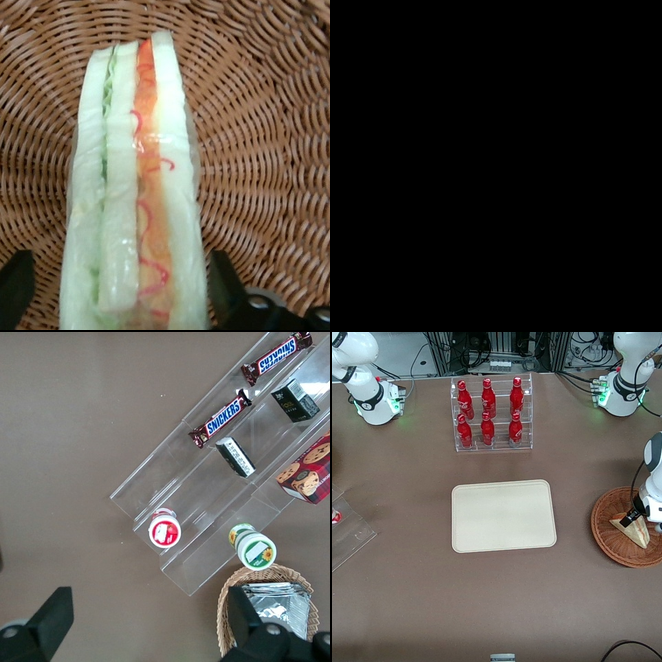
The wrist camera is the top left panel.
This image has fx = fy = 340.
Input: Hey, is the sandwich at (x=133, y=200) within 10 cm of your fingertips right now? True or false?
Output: True
